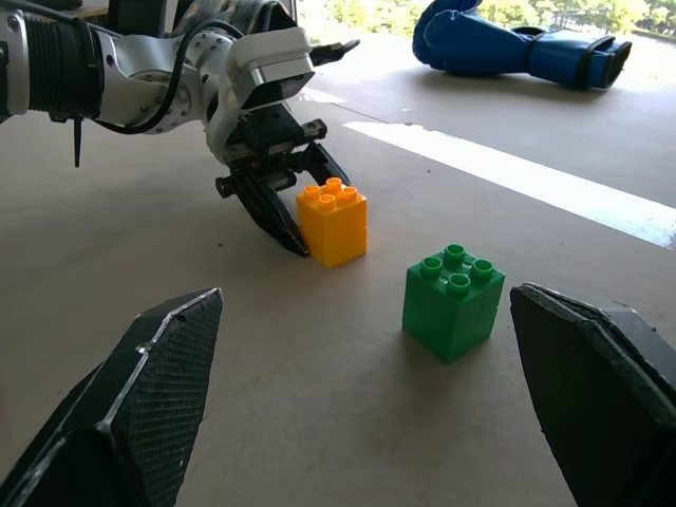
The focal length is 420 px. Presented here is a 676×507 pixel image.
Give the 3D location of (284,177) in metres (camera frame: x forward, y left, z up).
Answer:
(0.298, 0.033, 0.054)

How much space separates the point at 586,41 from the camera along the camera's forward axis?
0.484 meters

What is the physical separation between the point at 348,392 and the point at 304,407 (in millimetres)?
19

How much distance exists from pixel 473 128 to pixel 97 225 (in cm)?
34.8

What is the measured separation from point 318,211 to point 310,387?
0.097 metres

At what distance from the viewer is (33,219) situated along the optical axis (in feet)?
1.009

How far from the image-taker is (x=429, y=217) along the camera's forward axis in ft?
0.948

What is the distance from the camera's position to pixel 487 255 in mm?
250

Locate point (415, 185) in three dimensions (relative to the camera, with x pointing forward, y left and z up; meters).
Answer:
(0.327, -0.066, 0.053)

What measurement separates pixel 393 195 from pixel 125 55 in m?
0.209

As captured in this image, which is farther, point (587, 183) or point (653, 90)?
point (653, 90)

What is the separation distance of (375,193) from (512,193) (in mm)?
102

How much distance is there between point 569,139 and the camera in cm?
38.4

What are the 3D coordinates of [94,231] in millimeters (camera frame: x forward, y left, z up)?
(291, 165, 15)

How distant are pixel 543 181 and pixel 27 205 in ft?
1.320

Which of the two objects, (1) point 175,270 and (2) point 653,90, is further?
(2) point 653,90

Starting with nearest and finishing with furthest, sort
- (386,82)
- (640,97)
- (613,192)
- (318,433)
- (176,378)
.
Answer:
(176,378), (318,433), (613,192), (640,97), (386,82)

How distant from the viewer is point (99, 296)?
23.5cm

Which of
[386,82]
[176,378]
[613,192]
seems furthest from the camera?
[386,82]

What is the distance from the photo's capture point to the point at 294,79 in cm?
24.7

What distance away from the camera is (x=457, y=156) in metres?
0.365

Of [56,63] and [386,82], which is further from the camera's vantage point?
[386,82]

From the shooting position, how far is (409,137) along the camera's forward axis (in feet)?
1.329
